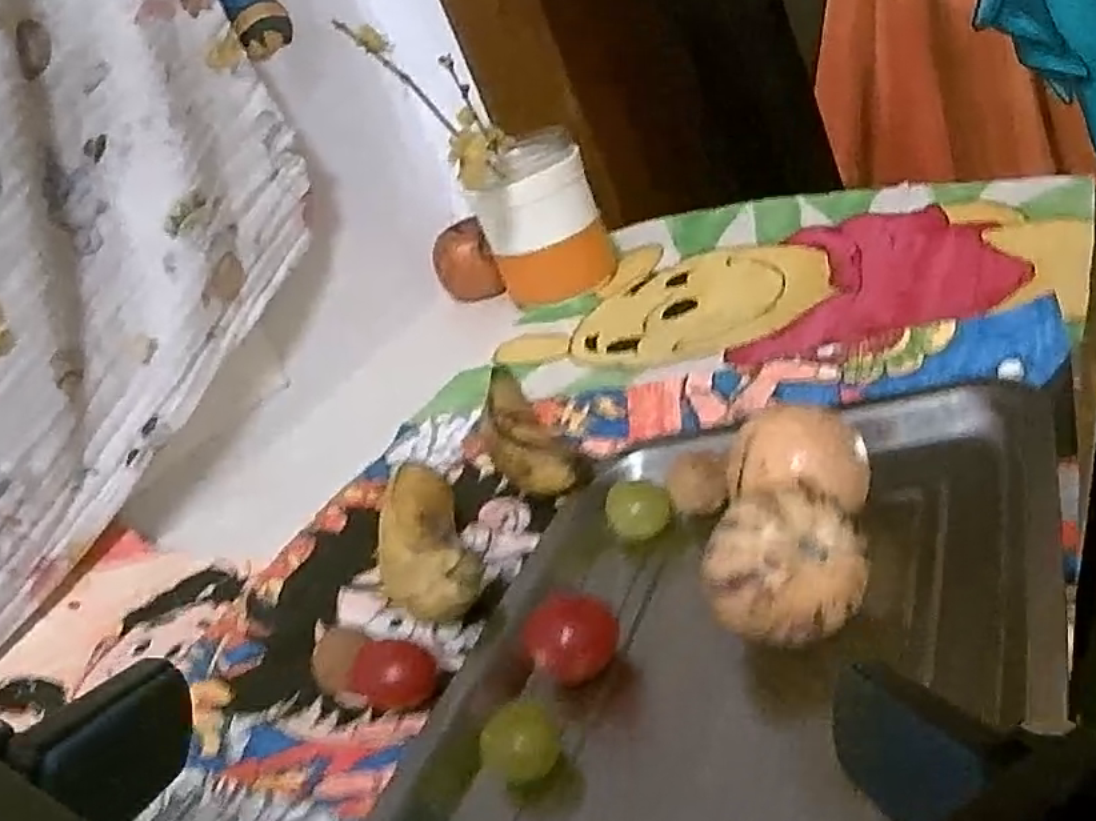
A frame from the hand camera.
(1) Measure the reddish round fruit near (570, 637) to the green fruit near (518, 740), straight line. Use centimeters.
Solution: 4.4 cm
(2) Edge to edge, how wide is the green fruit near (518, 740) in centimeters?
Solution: 2.5 cm
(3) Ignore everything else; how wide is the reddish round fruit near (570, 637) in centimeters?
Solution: 3.1 cm
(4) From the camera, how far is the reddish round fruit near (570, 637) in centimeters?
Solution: 32.9 cm
